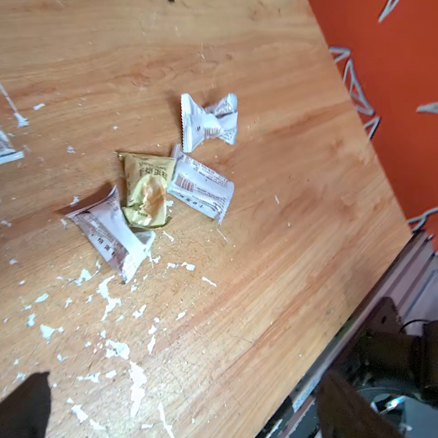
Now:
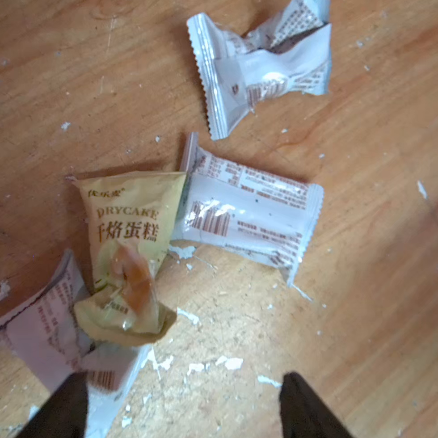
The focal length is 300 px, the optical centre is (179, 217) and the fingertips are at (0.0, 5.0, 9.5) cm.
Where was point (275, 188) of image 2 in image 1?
[214, 176]
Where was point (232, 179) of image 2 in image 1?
[195, 168]
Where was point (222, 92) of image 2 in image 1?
[192, 129]
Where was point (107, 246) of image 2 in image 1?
[144, 178]
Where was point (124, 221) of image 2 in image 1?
[153, 168]
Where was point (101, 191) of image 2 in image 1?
[138, 156]
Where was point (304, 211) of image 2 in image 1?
[226, 189]
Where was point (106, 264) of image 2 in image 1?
[140, 189]
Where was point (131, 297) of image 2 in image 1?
[149, 209]
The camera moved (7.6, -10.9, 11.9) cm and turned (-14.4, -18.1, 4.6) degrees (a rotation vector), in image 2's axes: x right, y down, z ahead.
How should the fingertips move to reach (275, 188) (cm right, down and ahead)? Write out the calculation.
Same point in image 1: (214, 176)
Lens distortion: small
Corrected for the turn = (214, 176) rotated by (14.4, 18.1, -4.6) degrees = (317, 78)
Shift in y = 78 - 188 = -110 px
Pixels from centre = 78 - 217 = -139 px
Depth = (focal length × move down - pixels from centre × move ahead) / shift = (300 × (-10.9) - (-139) × 11.9) / (-110) = (-3270 - (-1654.1)) / (-110) = -1615.9 / (-110) = 14.7 cm
Right of the camera = (x - centre x) × depth / focal length = (275 - 179) × 14.7 / 300 = 4.7 cm
Down from the camera = (y - centre y) × depth / focal length = (188 - 217) × 14.7 / 300 = -1.4 cm
From the fingertips = (right, down, depth) - fingertips = (4.7, -1.4, 14.7) - (0.0, 5.0, 9.5) = (4.7, -6.4, 5.2) cm
Is that point where the fingertips would close? no
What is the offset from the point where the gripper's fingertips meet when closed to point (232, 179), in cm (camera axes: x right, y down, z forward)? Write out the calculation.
Same point in image 1: (195, 168)
Lens distortion: small
Corrected for the turn = (195, 168) rotated by (14.4, 18.1, -4.6) degrees = (293, 72)
Shift in y = 72 - 179 = -107 px
Pixels from centre = 72 - 217 = -145 px
Depth = (focal length × move down - pixels from centre × move ahead) / shift = (300 × (-10.9) - (-145) × 11.9) / (-107) = (-3270 - (-1725.5)) / (-107) = -1544.5 / (-107) = 14.4 cm
Right of the camera = (x - centre x) × depth / focal length = (232 - 179) × 14.4 / 300 = 2.5 cm
Down from the camera = (y - centre y) × depth / focal length = (179 - 217) × 14.4 / 300 = -1.8 cm
From the fingertips = (right, down, depth) - fingertips = (2.5, -1.8, 14.4) - (0.0, 5.0, 9.5) = (2.5, -6.8, 4.9) cm
Is that point where the fingertips would close? no
